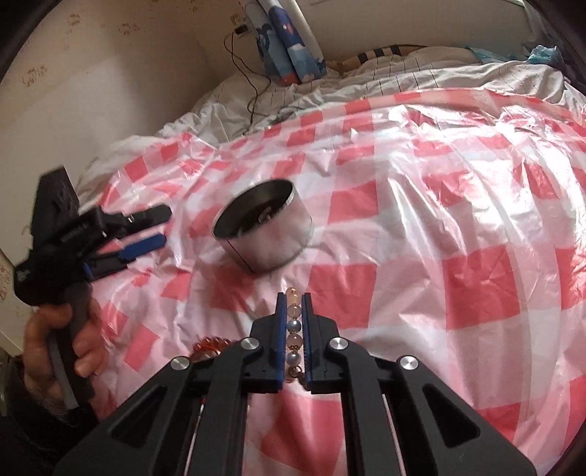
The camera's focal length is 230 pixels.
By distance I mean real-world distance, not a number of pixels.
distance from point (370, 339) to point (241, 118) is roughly 83.5 cm
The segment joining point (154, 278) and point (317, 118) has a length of 45.6 cm.
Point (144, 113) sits 67.3 cm from the camera.
